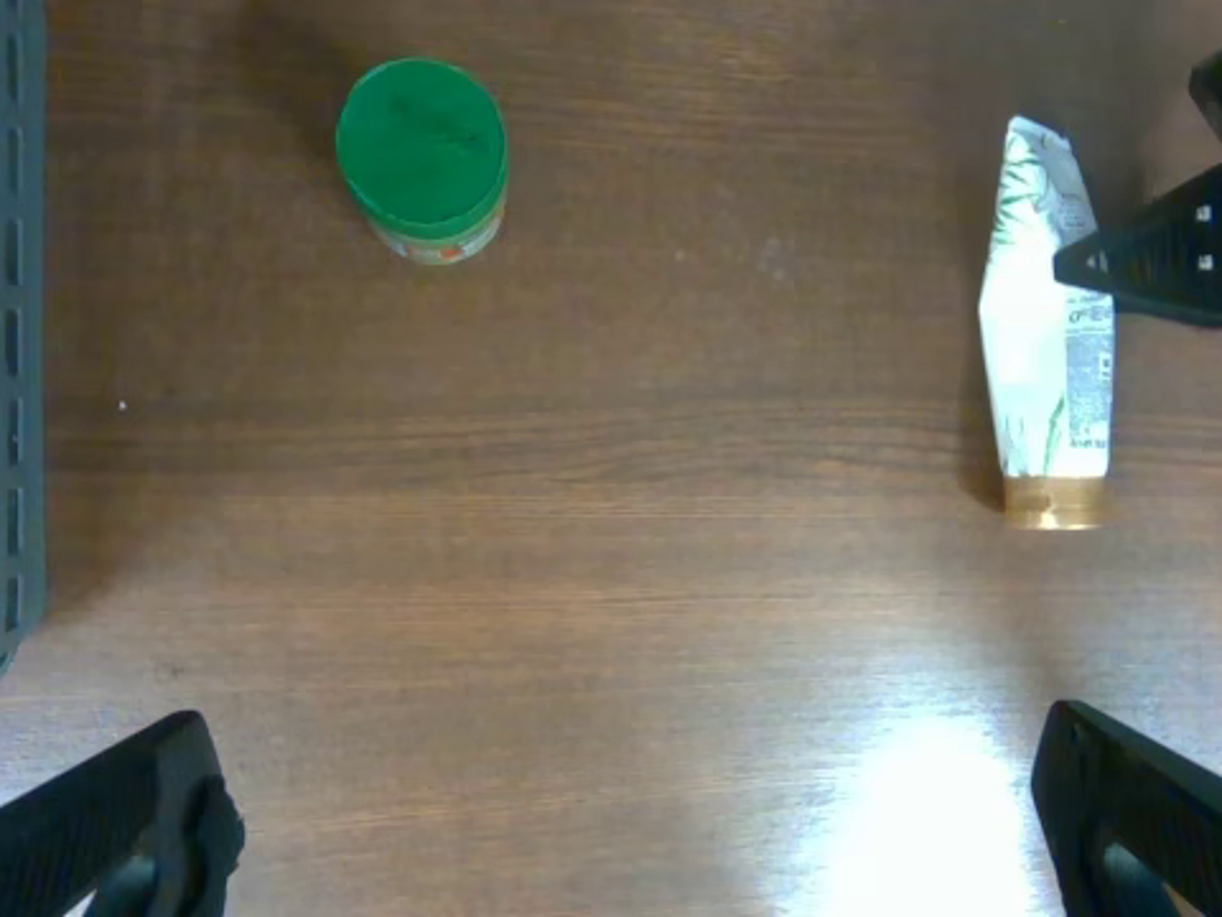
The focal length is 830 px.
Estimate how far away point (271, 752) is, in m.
0.402
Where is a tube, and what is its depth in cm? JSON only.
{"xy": [1047, 319], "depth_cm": 42.5}
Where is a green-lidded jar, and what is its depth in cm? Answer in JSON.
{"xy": [418, 126], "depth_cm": 32.2}
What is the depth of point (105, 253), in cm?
38.2
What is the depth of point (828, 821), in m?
0.451
